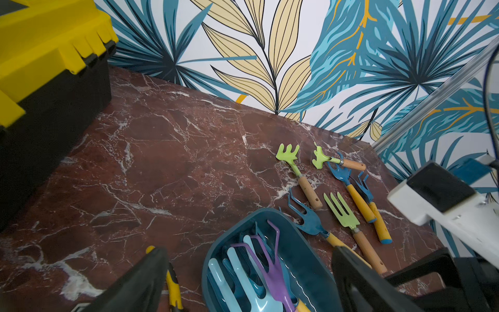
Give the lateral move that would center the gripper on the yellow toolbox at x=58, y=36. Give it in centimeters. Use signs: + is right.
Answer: -22.7
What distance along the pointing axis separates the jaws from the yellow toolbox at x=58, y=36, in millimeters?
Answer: 183
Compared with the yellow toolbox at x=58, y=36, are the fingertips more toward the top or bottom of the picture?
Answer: bottom
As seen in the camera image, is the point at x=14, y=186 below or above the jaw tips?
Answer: above
